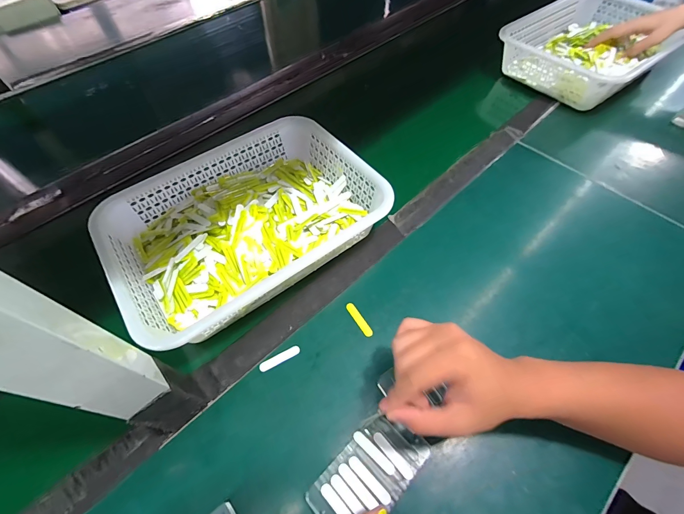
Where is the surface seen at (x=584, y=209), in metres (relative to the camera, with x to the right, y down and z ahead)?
(0.387, -0.076, 0.515)

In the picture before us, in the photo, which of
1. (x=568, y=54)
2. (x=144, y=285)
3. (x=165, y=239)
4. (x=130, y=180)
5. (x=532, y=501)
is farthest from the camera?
(x=568, y=54)

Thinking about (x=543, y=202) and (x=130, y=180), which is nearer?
(x=543, y=202)

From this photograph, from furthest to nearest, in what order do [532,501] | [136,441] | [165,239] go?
[165,239] → [136,441] → [532,501]

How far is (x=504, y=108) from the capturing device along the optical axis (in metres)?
0.752

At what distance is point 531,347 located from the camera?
0.405 meters

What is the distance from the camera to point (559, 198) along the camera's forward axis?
52.7cm

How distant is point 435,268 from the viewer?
0.457m

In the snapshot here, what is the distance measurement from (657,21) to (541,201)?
1.502 ft

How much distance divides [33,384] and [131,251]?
30.8 centimetres

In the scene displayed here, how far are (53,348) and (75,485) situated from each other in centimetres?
25.9

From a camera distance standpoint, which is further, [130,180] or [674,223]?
[130,180]

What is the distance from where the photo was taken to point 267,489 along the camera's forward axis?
32.9cm

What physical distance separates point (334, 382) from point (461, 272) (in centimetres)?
22.7

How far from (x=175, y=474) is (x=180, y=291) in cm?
20.6

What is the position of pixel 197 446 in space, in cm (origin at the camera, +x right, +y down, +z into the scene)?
(-15.6, 20.5, 35.0)

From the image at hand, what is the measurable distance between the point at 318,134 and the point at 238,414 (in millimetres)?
417

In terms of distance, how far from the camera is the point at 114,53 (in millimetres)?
863

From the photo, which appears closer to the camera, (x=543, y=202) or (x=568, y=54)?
(x=543, y=202)

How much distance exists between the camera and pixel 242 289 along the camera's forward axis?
0.417m

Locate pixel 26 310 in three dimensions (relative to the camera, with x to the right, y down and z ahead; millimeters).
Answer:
(-173, 29, 177)

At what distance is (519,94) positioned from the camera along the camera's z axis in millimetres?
710

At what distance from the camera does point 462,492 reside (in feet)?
1.060
